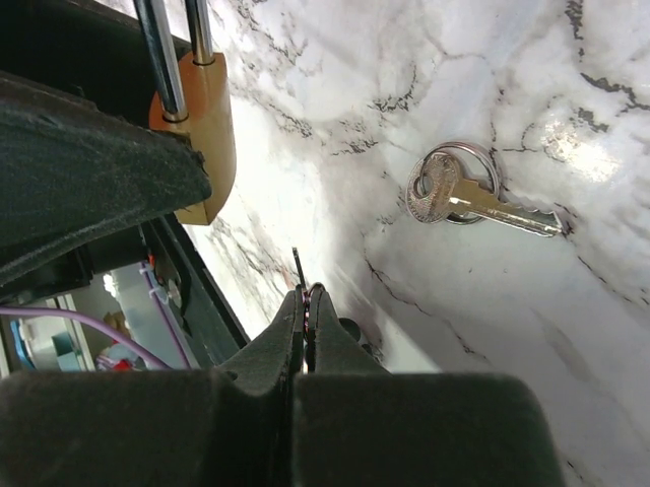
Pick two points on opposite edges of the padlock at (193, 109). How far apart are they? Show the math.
Real size ~ 1.6 cm
Edges: (149, 115), (230, 105)
Size in the image = sqrt((230 - 149)**2 + (115 - 105)**2) = 82 px
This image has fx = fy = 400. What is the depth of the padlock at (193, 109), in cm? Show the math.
Distance from the camera = focal length * real size / size in the image = 400 * 1.6 / 82 = 7.8 cm
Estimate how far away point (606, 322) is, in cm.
8.8
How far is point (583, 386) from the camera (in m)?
0.096
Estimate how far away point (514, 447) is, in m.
0.030
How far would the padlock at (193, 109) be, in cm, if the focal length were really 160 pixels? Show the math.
Distance from the camera = focal length * real size / size in the image = 160 * 1.6 / 82 = 3.1 cm
